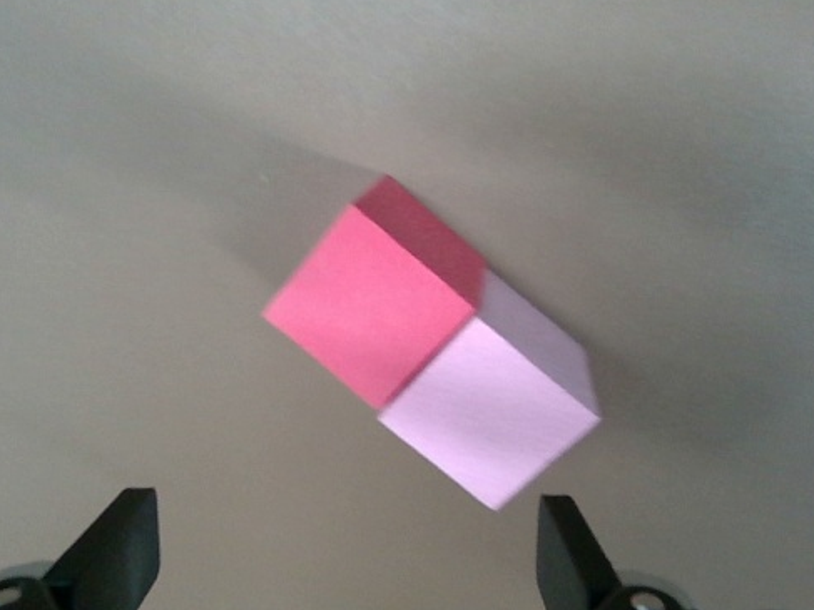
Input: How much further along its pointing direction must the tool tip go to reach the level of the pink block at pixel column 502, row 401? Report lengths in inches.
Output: 3.2 inches
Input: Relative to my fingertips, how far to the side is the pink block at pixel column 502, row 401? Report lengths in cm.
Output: Right by 5.2 centimetres
